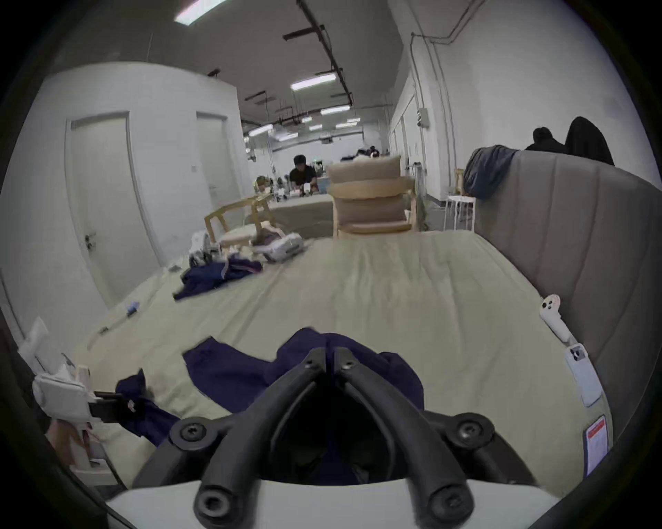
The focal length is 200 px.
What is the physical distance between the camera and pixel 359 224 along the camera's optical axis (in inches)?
47.11

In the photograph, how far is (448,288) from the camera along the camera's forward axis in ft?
1.53

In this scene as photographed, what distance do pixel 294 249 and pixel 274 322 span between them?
0.42m

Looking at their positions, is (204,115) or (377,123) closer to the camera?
(204,115)

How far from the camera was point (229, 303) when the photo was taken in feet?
1.86

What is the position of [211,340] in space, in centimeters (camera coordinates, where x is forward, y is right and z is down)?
(40.7, -29.9, 18.9)

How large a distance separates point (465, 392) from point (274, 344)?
1.271ft

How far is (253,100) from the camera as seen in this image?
6116mm

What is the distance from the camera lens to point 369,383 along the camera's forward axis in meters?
0.07

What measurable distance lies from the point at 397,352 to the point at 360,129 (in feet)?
25.36

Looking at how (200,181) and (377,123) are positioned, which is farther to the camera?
(377,123)

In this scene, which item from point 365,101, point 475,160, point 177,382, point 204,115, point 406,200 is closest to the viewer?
point 177,382

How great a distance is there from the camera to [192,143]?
203.4 centimetres

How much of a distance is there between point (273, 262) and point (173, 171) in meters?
2.40

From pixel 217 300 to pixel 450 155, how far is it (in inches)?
148.80

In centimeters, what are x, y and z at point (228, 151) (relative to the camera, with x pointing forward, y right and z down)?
(291.5, -190.0, -209.6)

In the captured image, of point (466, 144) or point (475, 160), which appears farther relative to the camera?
point (466, 144)

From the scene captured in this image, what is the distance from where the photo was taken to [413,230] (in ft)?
3.68

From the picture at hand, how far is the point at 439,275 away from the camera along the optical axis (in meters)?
0.53

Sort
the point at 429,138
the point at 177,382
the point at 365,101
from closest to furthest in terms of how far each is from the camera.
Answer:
the point at 177,382
the point at 429,138
the point at 365,101

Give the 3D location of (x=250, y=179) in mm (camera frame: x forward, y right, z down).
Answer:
(3580, -1653, -1758)

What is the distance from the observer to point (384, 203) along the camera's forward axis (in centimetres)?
104.3

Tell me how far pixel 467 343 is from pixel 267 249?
0.77m
